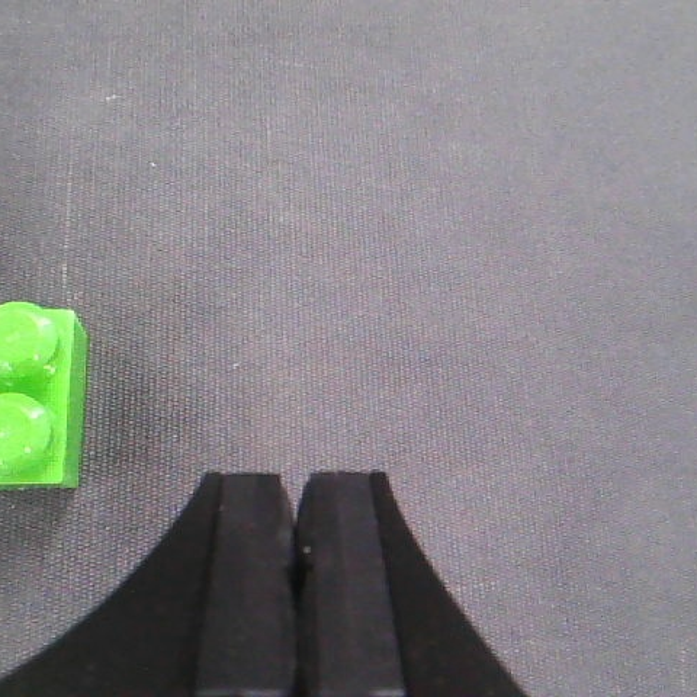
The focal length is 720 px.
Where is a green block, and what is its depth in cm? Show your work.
Position in the image: (23, 434)
Opposite edges: (20, 487), (32, 303)
Span in the image = sqrt((32 - 20)^2 + (487 - 303)^2) = 184 px
Actual span ≈ 6.3 cm
Distance = focal length * actual span / span in the image = 720 * 6.3 / 184 = 24.7 cm
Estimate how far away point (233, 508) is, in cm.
9.8
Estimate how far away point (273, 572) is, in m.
0.087
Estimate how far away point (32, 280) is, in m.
0.304
